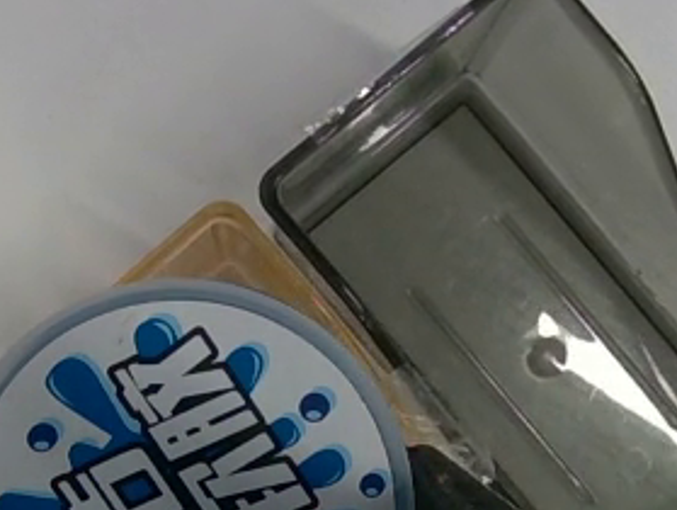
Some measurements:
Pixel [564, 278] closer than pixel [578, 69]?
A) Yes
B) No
B
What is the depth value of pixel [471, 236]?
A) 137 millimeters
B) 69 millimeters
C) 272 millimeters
C
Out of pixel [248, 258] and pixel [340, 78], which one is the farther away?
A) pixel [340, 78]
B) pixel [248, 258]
A
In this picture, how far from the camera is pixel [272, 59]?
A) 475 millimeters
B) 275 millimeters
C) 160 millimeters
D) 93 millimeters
B
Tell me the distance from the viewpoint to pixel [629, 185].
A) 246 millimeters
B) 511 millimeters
A
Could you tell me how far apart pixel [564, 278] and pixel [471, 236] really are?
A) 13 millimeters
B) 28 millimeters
B
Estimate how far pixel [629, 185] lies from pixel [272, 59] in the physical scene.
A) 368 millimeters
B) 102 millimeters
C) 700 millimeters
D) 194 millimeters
B
